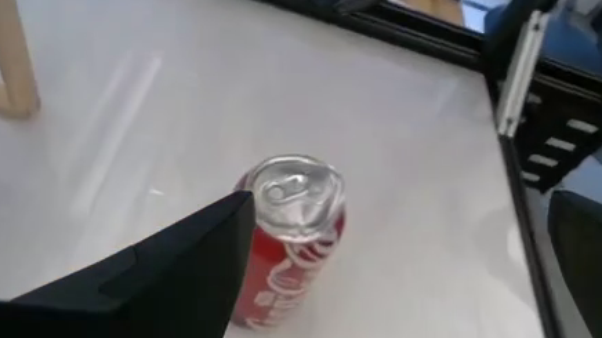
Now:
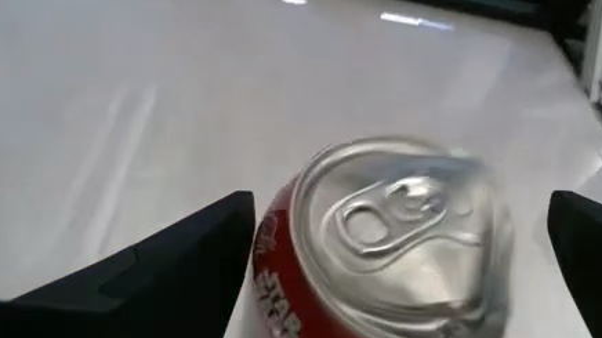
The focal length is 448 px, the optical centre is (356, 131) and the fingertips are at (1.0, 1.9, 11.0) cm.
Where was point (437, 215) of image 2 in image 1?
[304, 191]
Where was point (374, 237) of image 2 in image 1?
[278, 197]
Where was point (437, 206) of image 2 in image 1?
[305, 187]
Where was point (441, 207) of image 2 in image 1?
[307, 188]
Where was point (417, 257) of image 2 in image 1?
[292, 206]
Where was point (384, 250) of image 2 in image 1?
[280, 202]
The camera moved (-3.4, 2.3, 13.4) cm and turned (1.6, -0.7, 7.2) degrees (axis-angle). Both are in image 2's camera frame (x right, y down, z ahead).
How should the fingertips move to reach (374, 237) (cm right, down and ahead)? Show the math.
Same point in image 1: (278, 197)
Lens distortion: small
Without the rotation = (278, 197) rotated by (-1.6, 0.7, -7.2) degrees = (293, 219)
Shift in x = 293 - 374 = -81 px
Pixels from centre = 293 - 356 = -63 px
Depth = (focal length * move right - pixels from centre * move ahead) / shift = (448 * (-3.4) - (-63) * 13.4) / (-81) = (-1523.2 - (-844.2)) / (-81) = -679 / (-81) = 8.4 cm
Right of the camera = (x - centre x) * depth / focal length = (374 - 356) * 8.4 / 448 = 0.3 cm
Down from the camera = (y - centre y) * depth / focal length = (237 - 131) * 8.4 / 448 = 2.0 cm
Offset = (right, down, depth) - fingertips = (0.3, 2.0, 8.4) - (1.0, 1.9, 11.0) = (-0.7, 0.1, -2.6) cm
Is that point where the fingertips would close? yes
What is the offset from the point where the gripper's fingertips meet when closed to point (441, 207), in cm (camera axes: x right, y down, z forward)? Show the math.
Same point in image 1: (307, 188)
Lens distortion: small
Without the rotation = (307, 188) rotated by (-1.6, 0.7, -7.2) degrees = (321, 206)
Shift in x = 321 - 441 = -120 px
Pixels from centre = 321 - 356 = -35 px
Depth = (focal length * move right - pixels from centre * move ahead) / shift = (448 * (-3.4) - (-35) * 13.4) / (-120) = (-1523.2 - (-469)) / (-120) = -1054.2 / (-120) = 8.8 cm
Right of the camera = (x - centre x) * depth / focal length = (441 - 356) * 8.8 / 448 = 1.7 cm
Down from the camera = (y - centre y) * depth / focal length = (207 - 131) * 8.8 / 448 = 1.5 cm
Offset = (right, down, depth) - fingertips = (1.7, 1.5, 8.8) - (1.0, 1.9, 11.0) = (0.7, -0.4, -2.2) cm
Is that point where the fingertips would close? maybe
